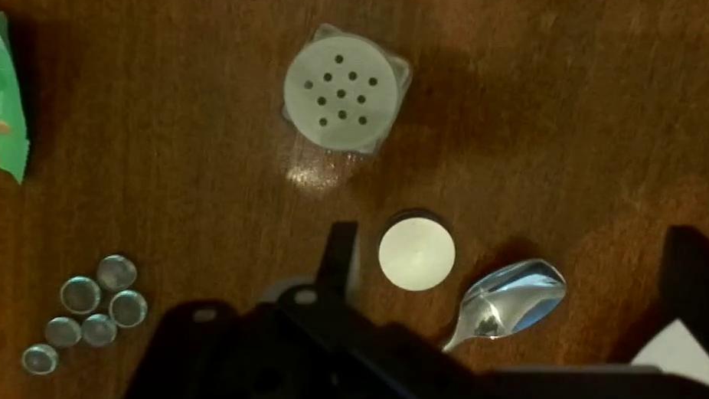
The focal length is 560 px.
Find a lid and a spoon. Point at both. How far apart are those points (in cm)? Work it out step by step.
Lid: at (416, 254), depth ≈ 30.3 cm
Spoon: at (515, 298), depth ≈ 29.9 cm
Difference in the image plane ≈ 5.7 cm
Depth difference = 30.3 − 29.9 = 0.4 cm
Distance = √(difference in the image plane² + depth difference²) = √(5.7² + 0.4²) = 5.7 cm
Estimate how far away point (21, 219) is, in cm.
30.1
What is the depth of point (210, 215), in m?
0.30
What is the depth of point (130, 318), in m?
0.31
